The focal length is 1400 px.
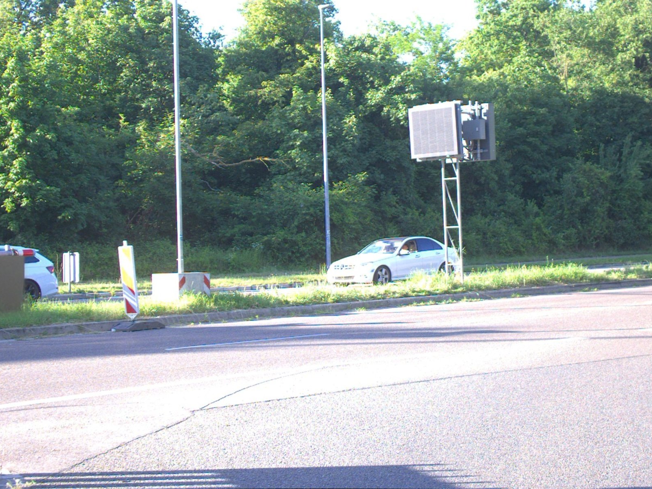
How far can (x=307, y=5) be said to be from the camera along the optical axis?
62.2 metres

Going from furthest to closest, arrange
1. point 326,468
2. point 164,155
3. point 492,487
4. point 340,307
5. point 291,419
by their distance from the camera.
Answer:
point 164,155
point 340,307
point 291,419
point 326,468
point 492,487

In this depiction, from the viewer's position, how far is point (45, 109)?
48.5 m

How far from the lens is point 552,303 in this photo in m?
25.9

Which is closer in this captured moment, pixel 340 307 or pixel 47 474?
pixel 47 474

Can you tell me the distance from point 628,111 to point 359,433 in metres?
63.4

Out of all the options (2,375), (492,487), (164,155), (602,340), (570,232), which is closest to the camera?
(492,487)

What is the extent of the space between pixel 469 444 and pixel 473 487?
159 centimetres

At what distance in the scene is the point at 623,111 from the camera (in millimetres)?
71288

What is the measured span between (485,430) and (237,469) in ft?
7.84

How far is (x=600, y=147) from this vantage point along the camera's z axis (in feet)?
234

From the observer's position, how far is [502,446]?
9641 millimetres

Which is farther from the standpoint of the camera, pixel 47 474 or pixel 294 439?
pixel 294 439

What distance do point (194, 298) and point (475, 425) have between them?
13.3 m

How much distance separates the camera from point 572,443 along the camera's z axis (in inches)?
381

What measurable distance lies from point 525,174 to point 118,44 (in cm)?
2054

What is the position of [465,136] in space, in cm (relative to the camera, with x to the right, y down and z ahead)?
(280, -216, 2815)

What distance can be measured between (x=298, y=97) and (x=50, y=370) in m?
45.1

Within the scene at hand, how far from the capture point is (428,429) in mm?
10441

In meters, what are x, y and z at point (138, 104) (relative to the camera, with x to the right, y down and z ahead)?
(-8.19, -6.10, 60.89)

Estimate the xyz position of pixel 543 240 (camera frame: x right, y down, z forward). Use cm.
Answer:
(974, -17, 6269)

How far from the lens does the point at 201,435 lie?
33.4 feet

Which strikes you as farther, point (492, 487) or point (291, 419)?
point (291, 419)
